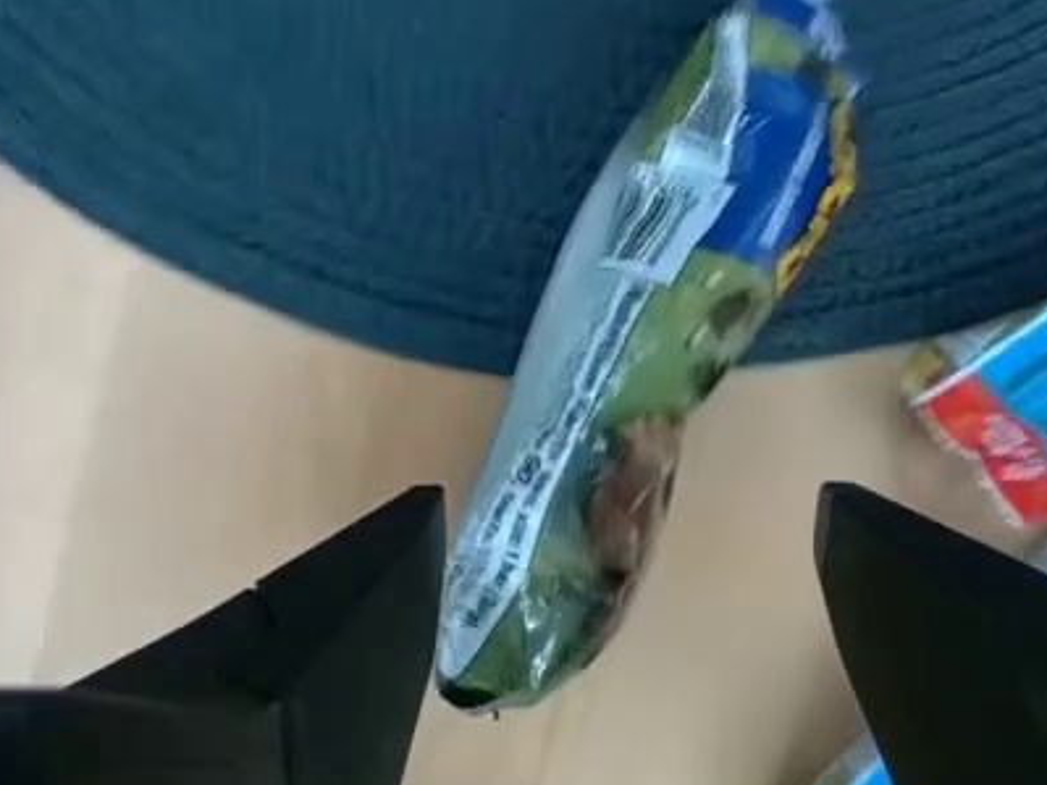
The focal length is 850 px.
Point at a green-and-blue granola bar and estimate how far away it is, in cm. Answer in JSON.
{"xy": [657, 353], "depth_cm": 12.3}
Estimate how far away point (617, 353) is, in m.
0.123
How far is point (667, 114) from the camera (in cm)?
13.1
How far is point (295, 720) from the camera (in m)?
0.061
